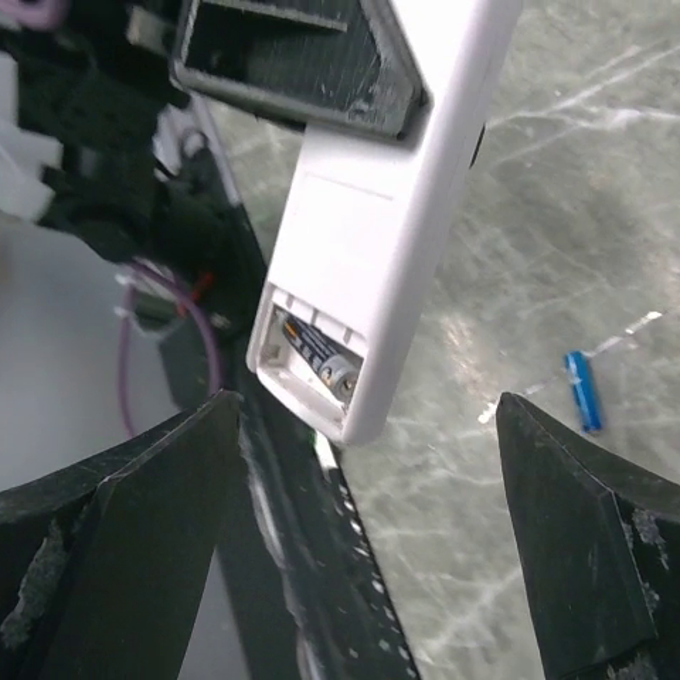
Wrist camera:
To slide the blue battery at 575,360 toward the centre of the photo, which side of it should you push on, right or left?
right
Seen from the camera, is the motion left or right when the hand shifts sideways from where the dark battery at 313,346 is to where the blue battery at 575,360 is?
right
